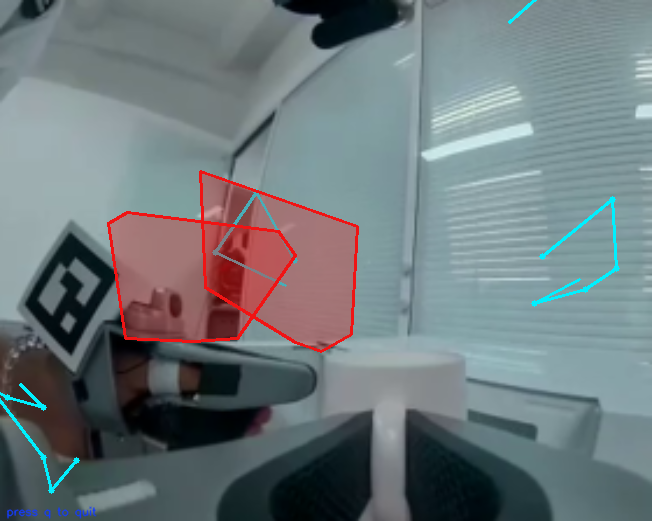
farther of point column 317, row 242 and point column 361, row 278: point column 317, row 242
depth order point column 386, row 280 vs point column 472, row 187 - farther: point column 386, row 280
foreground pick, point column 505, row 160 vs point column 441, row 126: point column 505, row 160
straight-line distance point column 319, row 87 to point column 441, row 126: 41.4 in
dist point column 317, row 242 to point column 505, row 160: 31.0 in
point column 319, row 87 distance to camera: 58.1 in
